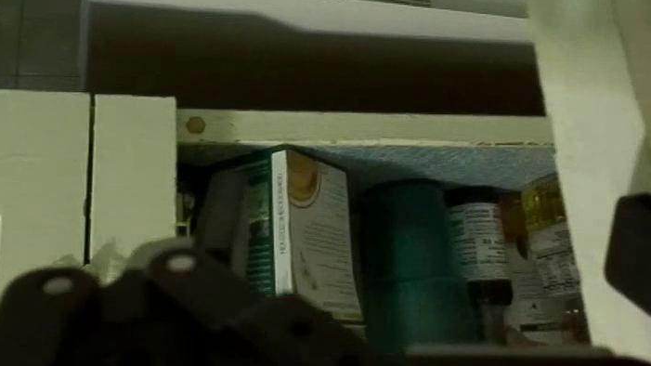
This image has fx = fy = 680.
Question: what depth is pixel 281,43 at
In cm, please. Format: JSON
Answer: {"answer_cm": 49.9}

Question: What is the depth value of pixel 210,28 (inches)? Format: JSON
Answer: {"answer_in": 18.5}

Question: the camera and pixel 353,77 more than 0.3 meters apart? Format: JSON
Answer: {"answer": true}

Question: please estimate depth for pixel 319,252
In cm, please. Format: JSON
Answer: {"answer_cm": 43.6}

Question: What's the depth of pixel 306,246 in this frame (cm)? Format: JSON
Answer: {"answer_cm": 42.4}

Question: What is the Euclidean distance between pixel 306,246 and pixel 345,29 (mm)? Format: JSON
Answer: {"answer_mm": 165}

